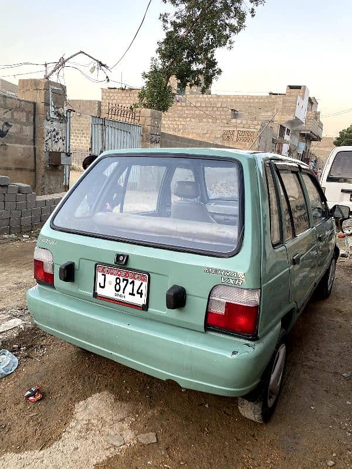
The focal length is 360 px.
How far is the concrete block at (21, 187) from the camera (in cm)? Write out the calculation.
Edges: (11, 186), (32, 189)
Actual span: about 38.8 cm
Span in pixels = sqrt((32 - 11)^2 + (189 - 186)^2) = 21 px
Distance from the camera = focal length * actual span / span in pixels = 360 * 38.8 / 21 = 665.1 cm
